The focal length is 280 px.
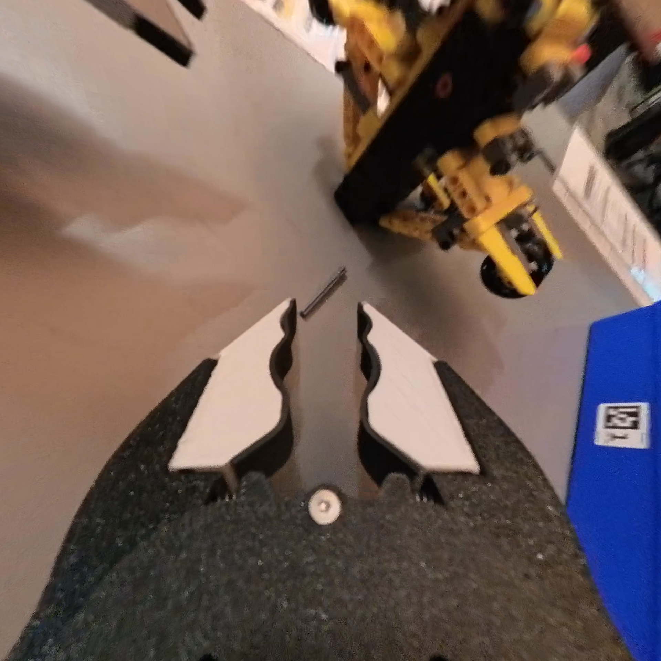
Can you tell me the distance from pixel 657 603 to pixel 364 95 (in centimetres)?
31.9

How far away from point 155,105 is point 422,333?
0.673ft

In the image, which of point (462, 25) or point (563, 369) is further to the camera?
point (563, 369)

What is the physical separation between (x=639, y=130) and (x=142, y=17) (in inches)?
184.39

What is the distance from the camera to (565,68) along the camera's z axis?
112 millimetres

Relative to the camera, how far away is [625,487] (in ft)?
0.63

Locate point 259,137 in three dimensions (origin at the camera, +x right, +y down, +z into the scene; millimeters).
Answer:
(-45, -120, 173)

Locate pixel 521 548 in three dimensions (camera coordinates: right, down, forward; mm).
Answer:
(34, 39, 50)

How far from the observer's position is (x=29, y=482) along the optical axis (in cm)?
9.5

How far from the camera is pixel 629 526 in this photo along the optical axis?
0.18 meters

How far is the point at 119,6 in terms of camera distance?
0.242 ft

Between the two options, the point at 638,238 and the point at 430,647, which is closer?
the point at 430,647

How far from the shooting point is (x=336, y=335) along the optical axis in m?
0.16

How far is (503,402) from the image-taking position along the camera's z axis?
0.702 ft

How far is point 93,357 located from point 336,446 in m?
0.12

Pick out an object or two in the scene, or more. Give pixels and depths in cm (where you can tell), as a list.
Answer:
- black wheel [494, 277]
- grey table [150, 250]: 13.0 cm
- thin dark pin [323, 292]: 16.6 cm
- blue bin [622, 447]: 20.9 cm
- white square-patterned sticker [621, 425]: 22.0 cm

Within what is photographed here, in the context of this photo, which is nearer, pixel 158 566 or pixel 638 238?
pixel 158 566

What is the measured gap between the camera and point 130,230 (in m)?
0.13
